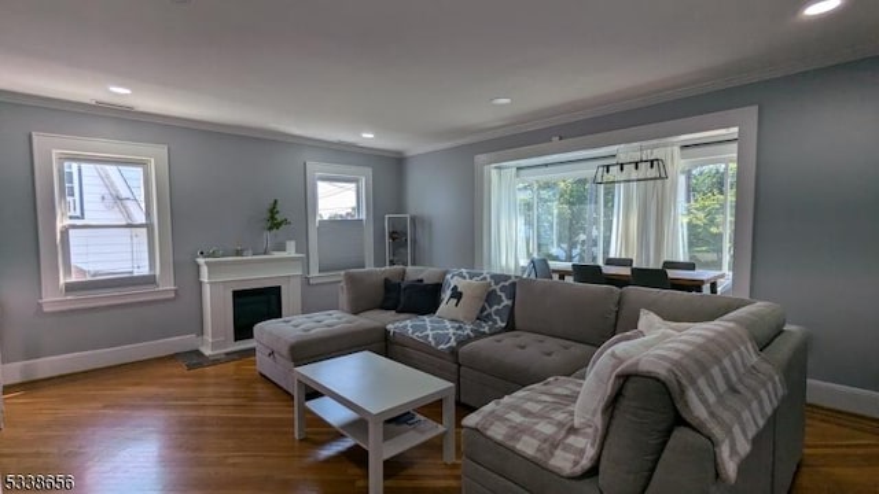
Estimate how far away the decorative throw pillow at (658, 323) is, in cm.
204.1
